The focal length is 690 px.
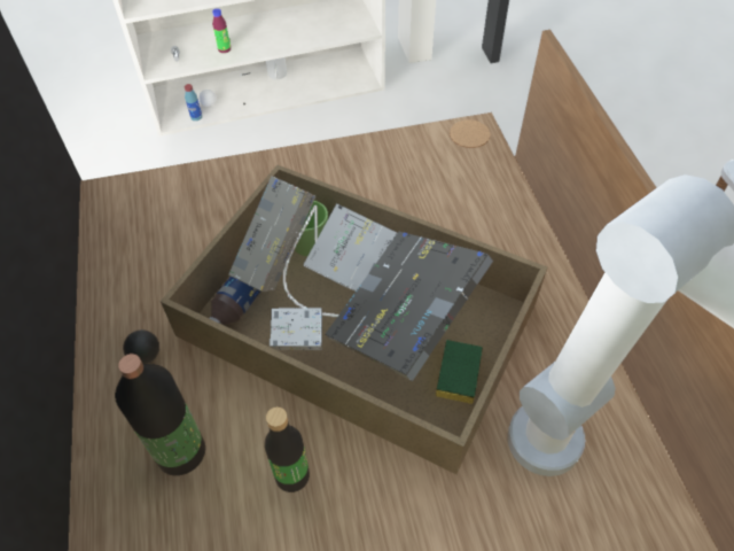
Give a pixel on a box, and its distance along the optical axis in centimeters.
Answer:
(272,234), 125.6 centimeters

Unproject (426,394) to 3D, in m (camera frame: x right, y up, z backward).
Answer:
(0.108, -0.218, -1.261)

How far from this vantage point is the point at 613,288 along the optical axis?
2.588ft

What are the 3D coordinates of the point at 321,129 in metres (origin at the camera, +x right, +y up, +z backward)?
(-0.173, 0.556, -2.605)

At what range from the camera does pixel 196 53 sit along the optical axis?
2485mm

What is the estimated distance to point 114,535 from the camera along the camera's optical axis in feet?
3.665

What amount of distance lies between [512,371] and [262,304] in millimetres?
509

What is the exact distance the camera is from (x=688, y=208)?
0.694 metres

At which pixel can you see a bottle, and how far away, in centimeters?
(159, 416), 100.7 centimeters

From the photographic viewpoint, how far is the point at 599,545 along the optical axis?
1100 mm

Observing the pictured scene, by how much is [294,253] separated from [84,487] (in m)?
0.603

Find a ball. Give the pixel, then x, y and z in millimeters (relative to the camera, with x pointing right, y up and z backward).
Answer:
(141, 346), at (-416, -130, -1261)

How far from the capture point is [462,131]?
1686mm

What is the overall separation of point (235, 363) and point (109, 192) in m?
0.578

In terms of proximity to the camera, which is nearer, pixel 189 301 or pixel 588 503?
pixel 588 503

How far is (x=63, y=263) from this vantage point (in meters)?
1.360

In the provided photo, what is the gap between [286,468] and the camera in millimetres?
1072

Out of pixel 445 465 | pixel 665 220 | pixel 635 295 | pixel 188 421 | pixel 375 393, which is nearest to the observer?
pixel 665 220

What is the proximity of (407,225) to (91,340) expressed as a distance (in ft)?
2.185
